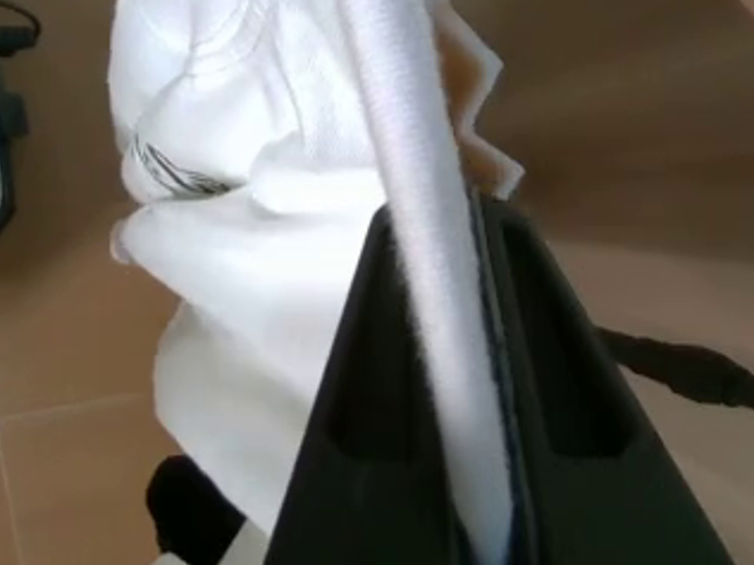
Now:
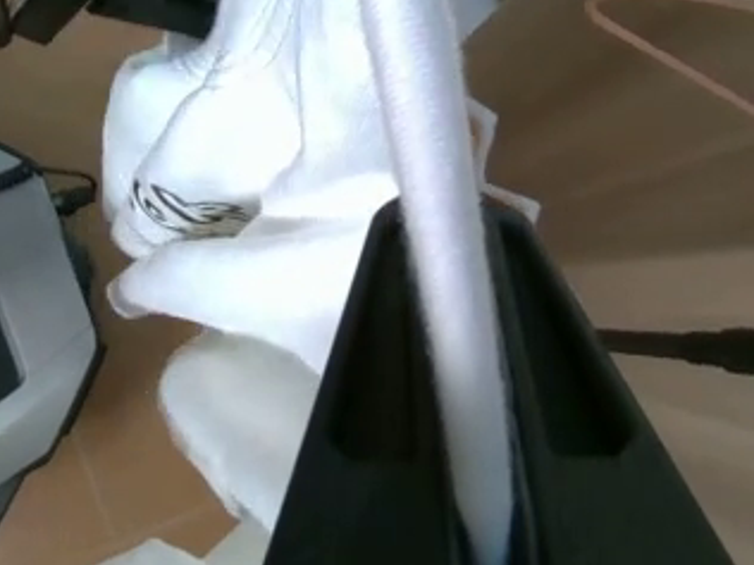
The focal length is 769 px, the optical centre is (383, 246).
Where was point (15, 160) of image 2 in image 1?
out of view
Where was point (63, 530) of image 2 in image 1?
out of view
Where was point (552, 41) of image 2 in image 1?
out of view
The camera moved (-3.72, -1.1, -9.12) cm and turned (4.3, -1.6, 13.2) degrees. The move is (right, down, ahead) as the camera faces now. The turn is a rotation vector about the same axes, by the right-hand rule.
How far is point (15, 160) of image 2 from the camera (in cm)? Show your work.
In image 1: out of view, so can't triangulate
Depth ≈ 91.9 cm
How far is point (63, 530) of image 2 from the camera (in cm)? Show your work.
In image 1: out of view, so can't triangulate
Depth ≈ 116.4 cm
